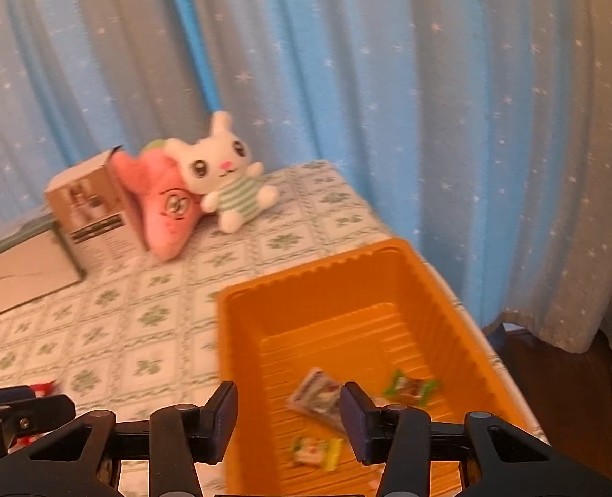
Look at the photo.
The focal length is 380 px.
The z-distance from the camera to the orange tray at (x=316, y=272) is 41 cm.
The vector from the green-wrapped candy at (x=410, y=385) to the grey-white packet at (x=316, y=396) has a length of 9 cm.
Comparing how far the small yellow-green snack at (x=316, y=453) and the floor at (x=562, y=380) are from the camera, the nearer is the small yellow-green snack.
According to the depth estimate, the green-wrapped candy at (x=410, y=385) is 32 cm from the camera.
